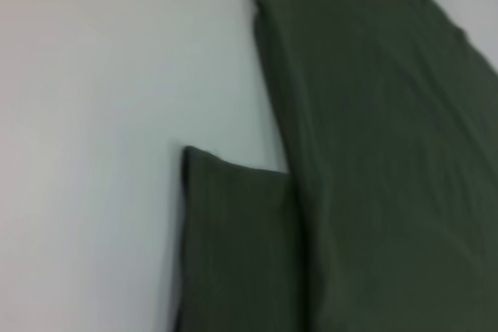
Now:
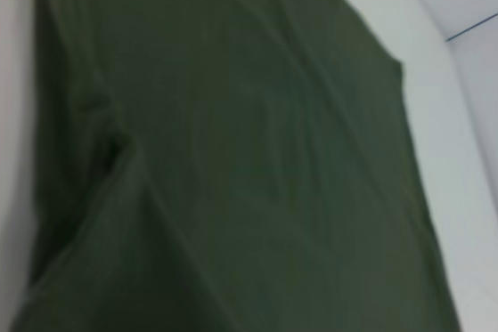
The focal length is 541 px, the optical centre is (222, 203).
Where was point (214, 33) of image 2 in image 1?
[386, 88]
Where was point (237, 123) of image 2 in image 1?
[408, 159]
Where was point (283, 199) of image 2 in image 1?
[446, 221]
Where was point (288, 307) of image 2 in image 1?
[457, 306]
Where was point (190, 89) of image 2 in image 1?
[375, 135]
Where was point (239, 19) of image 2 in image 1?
[401, 74]
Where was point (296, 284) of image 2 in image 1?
[461, 289]
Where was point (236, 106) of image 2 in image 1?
[406, 146]
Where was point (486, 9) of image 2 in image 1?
out of view
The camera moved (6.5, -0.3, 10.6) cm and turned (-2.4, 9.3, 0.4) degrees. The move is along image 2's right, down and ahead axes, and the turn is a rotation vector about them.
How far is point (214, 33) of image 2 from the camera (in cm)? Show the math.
Match in image 1: (386, 88)
Lens distortion: small
Without the rotation = (386, 88) rotated by (2.4, -9.3, -0.4) degrees = (294, 68)
Parallax in x = 294 - 214 = 80 px
Pixels from centre = 294 - 222 = 72 px
Depth = (focal length · move right - pixels from centre · move ahead) / parallax = (541 · 6.5 - 72 · 10.6) / 80 = (3516.5 - 763.2) / 80 = 2753.3 / 80 = 34.4 cm
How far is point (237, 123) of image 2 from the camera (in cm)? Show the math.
Match in image 1: (408, 159)
Lens distortion: small
Without the rotation = (408, 159) rotated by (2.4, -9.3, -0.4) degrees = (314, 137)
Parallax in x = 314 - 237 = 77 px
Pixels from centre = 314 - 222 = 92 px
Depth = (focal length · move right - pixels from centre · move ahead) / parallax = (541 · 6.5 - 92 · 10.6) / 77 = (3516.5 - 975.2) / 77 = 2541.3 / 77 = 33.0 cm
